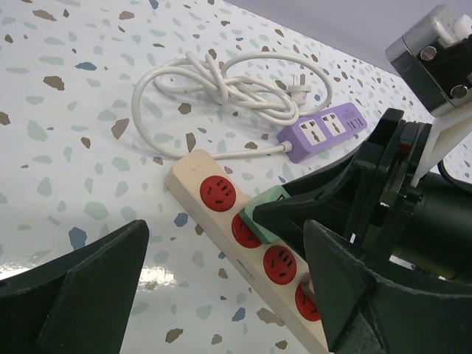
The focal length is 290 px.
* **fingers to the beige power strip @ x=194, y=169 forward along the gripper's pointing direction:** 10.9 cm
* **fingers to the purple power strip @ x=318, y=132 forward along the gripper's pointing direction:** 22.0 cm
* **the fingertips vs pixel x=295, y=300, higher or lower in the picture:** higher
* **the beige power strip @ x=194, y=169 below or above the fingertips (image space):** above
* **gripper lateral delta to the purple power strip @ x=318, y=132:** right 11.4 cm
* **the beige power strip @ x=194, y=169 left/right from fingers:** left 3.5 cm
